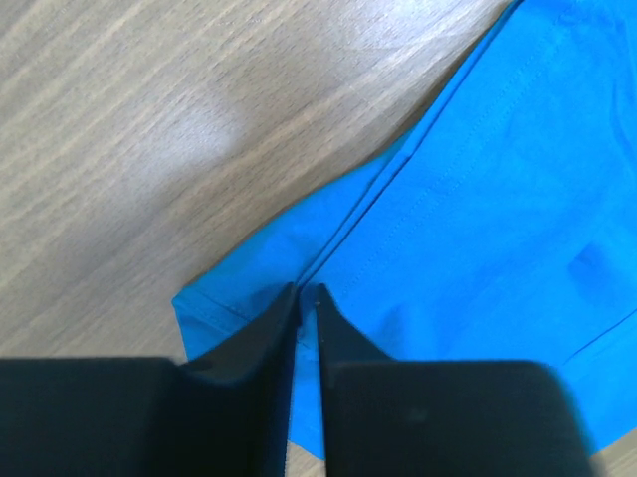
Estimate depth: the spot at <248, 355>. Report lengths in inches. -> 3 inches
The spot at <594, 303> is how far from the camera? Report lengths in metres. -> 0.20 metres
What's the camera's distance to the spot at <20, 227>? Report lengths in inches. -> 6 inches
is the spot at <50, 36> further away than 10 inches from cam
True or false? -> False
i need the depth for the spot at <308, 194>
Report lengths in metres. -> 0.17 metres
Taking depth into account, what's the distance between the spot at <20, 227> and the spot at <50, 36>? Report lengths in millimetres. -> 73 millimetres
